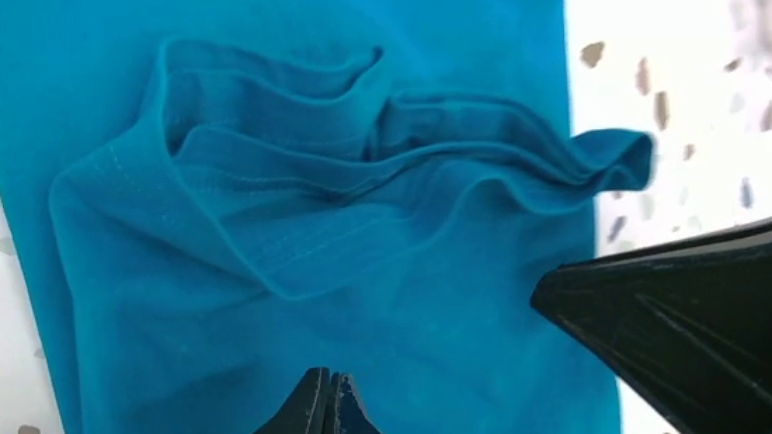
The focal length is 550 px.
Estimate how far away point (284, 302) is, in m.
0.17
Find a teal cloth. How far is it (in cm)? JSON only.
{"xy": [277, 163], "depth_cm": 16.0}
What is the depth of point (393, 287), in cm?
18.5
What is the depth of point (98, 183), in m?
0.13
